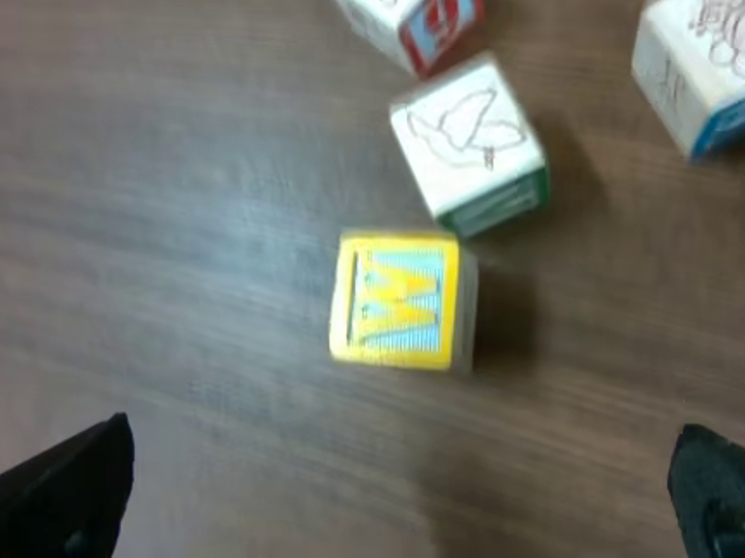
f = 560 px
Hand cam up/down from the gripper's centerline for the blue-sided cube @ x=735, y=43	Up.
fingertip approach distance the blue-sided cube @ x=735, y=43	5.8cm.
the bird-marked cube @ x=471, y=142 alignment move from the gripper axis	Right 1.7cm, up 3.8cm.
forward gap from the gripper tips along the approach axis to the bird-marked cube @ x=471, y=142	6.2cm.
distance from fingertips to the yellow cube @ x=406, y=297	4.3cm.
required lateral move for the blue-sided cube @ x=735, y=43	Right.
